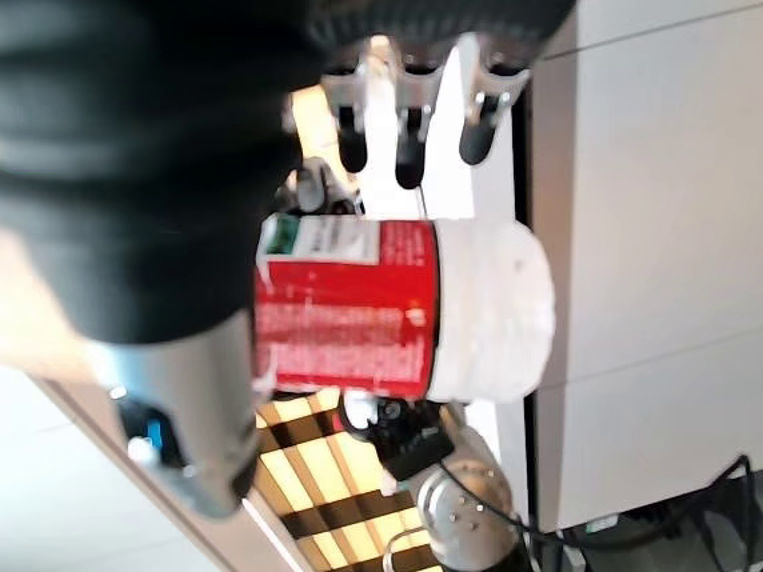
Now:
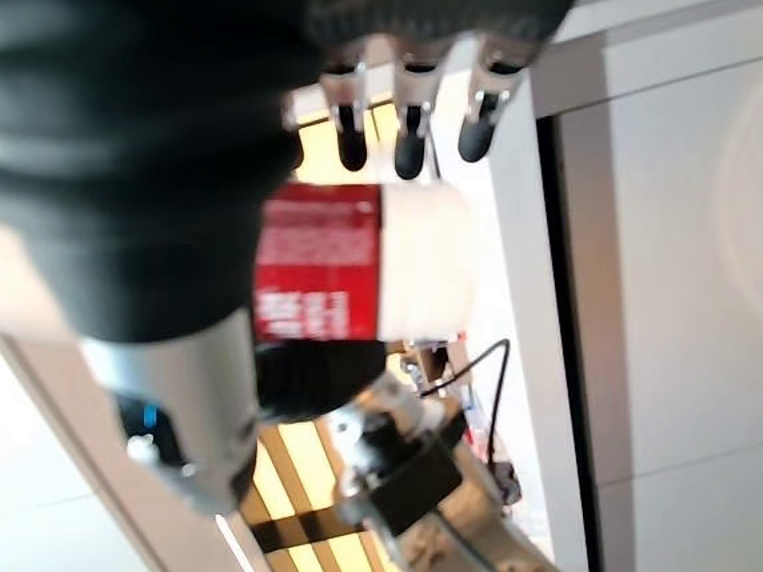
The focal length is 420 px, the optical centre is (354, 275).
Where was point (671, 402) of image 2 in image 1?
[604, 321]
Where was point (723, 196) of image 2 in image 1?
[667, 143]
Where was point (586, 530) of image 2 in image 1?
[526, 426]
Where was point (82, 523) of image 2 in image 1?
[66, 451]
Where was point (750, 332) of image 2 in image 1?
[675, 262]
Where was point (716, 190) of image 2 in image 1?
[662, 137]
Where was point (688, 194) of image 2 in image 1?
[638, 140]
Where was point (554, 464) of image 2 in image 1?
hidden
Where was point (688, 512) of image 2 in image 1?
[610, 409]
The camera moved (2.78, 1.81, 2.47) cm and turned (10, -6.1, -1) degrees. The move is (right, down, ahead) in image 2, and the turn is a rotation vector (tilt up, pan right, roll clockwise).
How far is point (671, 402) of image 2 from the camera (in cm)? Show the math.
In image 1: (604, 321)
Lens distortion: small
Without the rotation = (604, 321) rotated by (-10, 6.1, 1) degrees = (679, 409)
Disparity in x = 679 - 671 = 8 px, too small to triangulate
Depth ≈ 49.4 cm
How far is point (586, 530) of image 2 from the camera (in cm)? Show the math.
In image 1: (526, 426)
Lens distortion: small
Without the rotation = (526, 426) rotated by (-10, 6.1, 1) degrees = (595, 531)
Disparity in x = 595 - 586 = 9 px, too small to triangulate
Depth ≈ 59.0 cm
